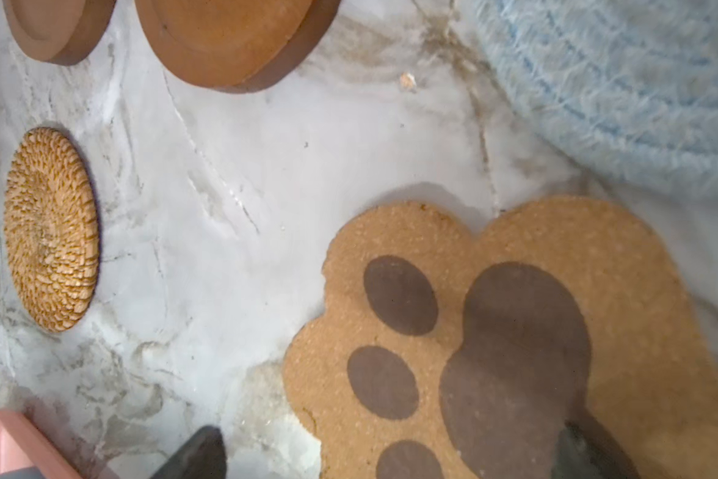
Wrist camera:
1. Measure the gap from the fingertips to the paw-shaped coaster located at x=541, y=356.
4.1 centimetres
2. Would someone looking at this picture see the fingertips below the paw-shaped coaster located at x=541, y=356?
yes
